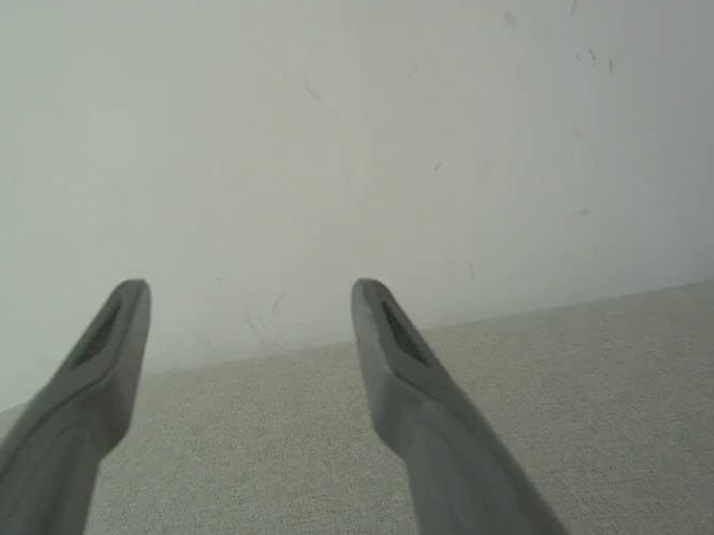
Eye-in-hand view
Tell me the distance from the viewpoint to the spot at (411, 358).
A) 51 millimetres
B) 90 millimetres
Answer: B
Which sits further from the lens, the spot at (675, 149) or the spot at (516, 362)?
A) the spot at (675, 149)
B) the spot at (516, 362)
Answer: A
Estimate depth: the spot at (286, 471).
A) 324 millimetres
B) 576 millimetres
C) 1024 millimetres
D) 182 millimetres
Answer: A
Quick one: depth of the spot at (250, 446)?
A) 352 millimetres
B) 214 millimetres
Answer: A
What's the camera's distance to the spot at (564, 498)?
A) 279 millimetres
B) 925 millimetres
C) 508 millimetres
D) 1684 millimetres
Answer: A
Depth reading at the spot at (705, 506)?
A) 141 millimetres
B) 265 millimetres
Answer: B
